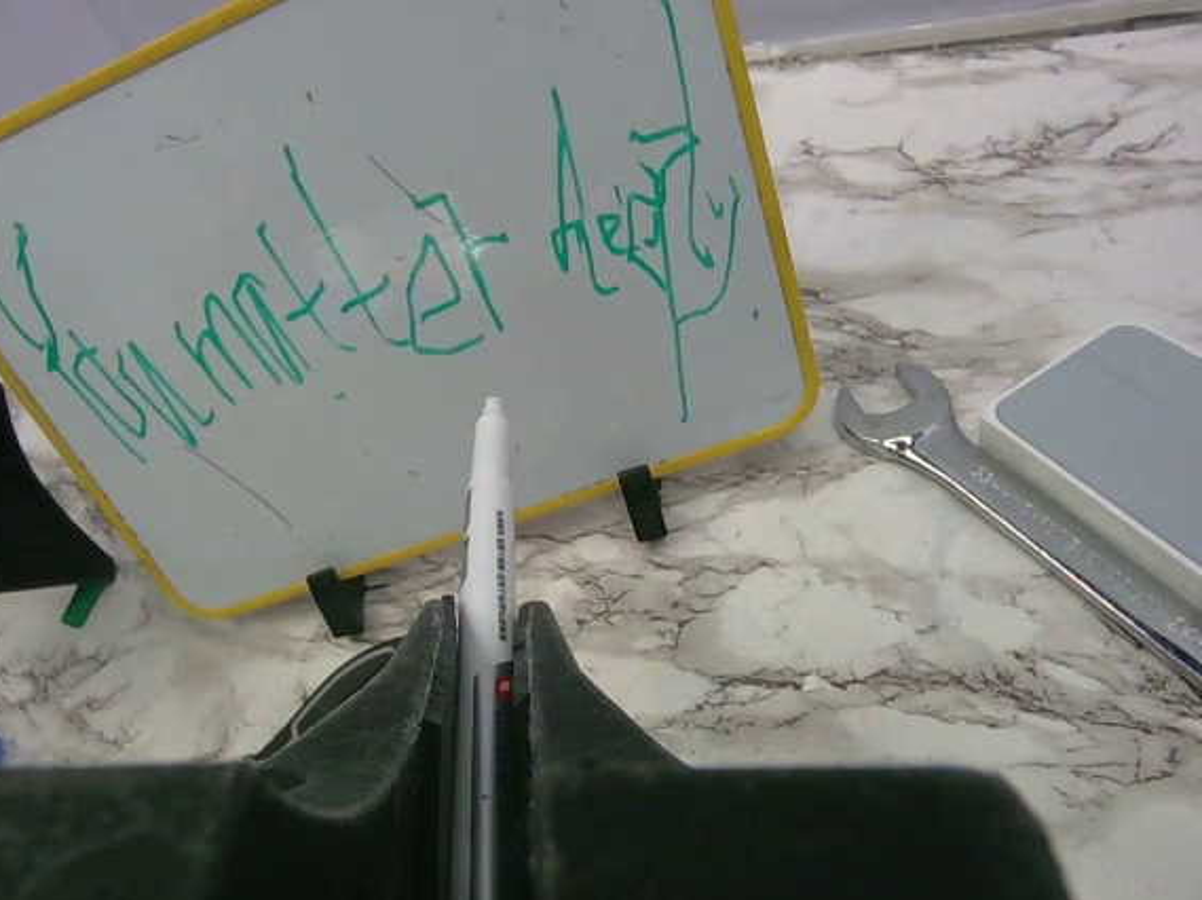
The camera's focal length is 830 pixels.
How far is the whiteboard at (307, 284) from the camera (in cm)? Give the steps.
Physical span ≈ 29.6 cm
Edge pixels: (9, 383), (759, 136)
Span in pixels = √((759 - 9)² + (383 - 136)²) = 790 px
Depth = focal length · physical span / span in pixels = 830 · 29.6 / 790 = 31.1 cm
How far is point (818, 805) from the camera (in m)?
0.03
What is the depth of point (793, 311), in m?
0.30
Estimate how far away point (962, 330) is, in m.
0.35
